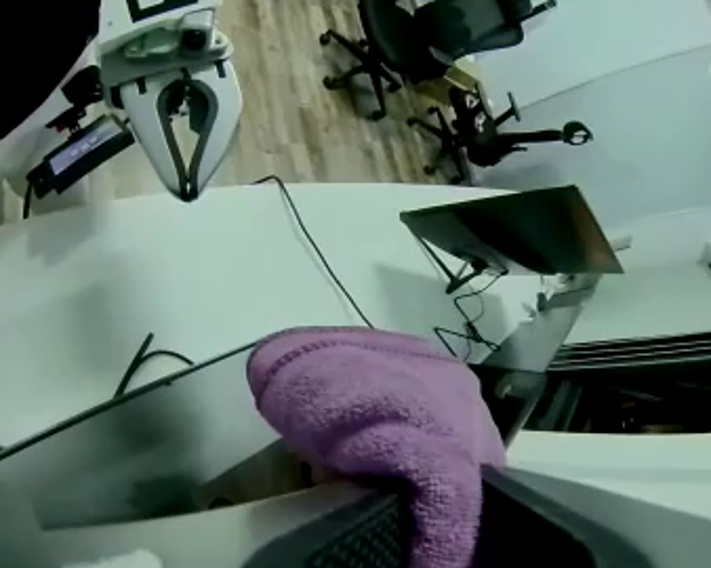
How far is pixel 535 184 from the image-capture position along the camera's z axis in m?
2.36

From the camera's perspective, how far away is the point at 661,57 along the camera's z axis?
1.38m

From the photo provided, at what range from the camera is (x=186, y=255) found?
1.676 feet

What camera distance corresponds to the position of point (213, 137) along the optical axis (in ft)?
0.81

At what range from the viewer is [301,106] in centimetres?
168.4

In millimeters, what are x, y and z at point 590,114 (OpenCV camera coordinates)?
(1727, -1400, 1903)

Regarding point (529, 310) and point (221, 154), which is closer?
point (221, 154)

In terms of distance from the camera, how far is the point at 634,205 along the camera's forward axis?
70.60 inches

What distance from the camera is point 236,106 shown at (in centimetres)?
25.4

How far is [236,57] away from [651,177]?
277.5cm

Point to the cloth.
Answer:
[377,423]

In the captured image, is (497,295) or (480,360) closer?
(480,360)

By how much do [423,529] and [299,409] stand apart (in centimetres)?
5.8

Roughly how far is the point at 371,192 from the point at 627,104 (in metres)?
2.41

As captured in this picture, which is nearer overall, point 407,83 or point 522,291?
point 522,291

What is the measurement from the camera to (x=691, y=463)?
28.9 centimetres

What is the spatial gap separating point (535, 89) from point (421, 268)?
7.919 feet

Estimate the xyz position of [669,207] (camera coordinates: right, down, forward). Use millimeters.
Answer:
(2242, -643, 1591)
